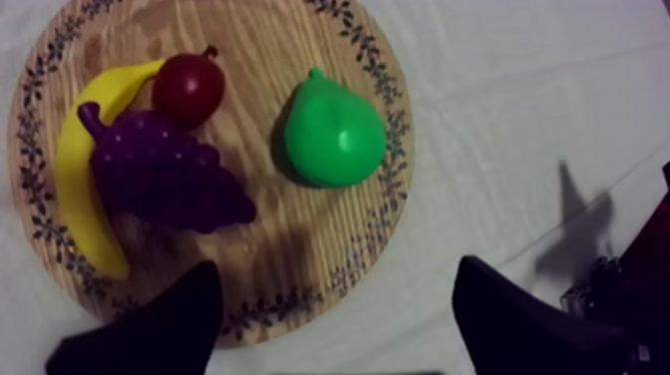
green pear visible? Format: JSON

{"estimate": true}

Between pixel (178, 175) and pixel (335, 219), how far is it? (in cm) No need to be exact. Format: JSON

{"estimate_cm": 13}

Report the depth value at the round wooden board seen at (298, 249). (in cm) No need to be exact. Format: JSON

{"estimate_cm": 29}

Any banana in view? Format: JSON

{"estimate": true}

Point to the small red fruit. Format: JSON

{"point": [188, 88]}

